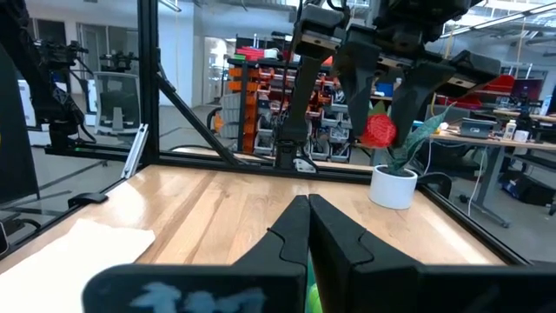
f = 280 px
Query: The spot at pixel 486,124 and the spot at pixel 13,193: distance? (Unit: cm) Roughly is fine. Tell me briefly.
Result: approx 378 cm
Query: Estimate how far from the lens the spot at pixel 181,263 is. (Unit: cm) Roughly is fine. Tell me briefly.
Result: Depth: 38 cm.
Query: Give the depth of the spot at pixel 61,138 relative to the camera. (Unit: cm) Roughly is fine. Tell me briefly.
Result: It's 74 cm away.
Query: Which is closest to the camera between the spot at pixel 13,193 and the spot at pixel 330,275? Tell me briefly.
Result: The spot at pixel 330,275 sits closer.
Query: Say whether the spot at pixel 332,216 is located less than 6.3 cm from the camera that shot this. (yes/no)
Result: No
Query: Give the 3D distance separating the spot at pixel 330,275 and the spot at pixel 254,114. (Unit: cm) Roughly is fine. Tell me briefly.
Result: I'd say 261 cm.
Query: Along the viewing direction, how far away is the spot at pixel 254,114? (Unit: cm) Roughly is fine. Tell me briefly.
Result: The spot at pixel 254,114 sits about 264 cm away.
